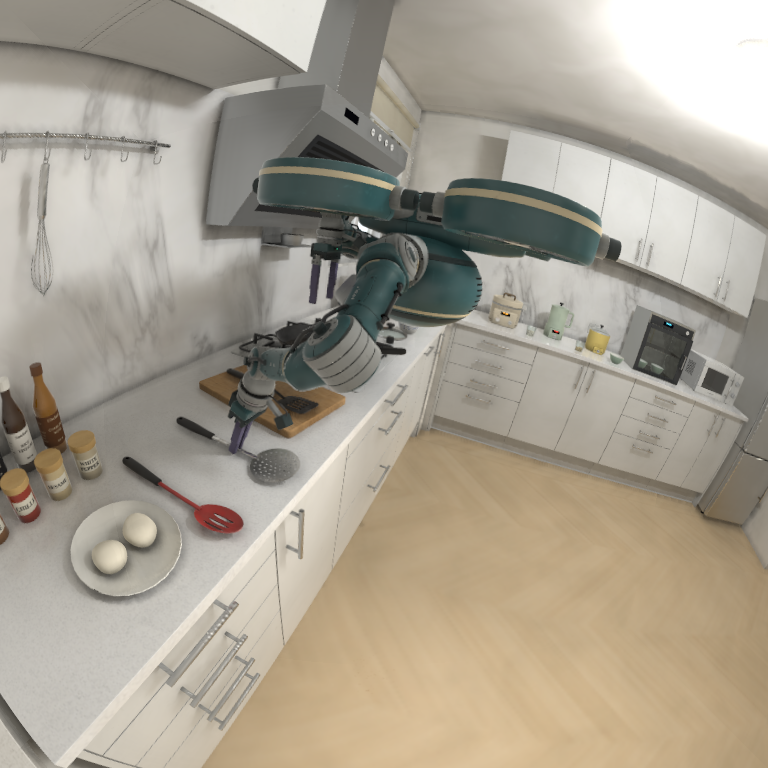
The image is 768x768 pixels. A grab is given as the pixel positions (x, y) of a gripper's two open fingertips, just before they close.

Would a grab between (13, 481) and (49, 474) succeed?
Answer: No

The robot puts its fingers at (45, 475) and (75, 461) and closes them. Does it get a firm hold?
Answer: No

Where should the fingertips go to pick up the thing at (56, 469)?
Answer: [[35, 478], [68, 463]]

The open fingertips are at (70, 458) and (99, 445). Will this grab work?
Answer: Yes

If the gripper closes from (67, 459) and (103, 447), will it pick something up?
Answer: Yes

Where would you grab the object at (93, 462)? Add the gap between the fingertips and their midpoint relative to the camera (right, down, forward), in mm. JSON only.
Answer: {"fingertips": [[68, 457], [101, 445]], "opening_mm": 80, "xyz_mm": [-588, 133, 522]}

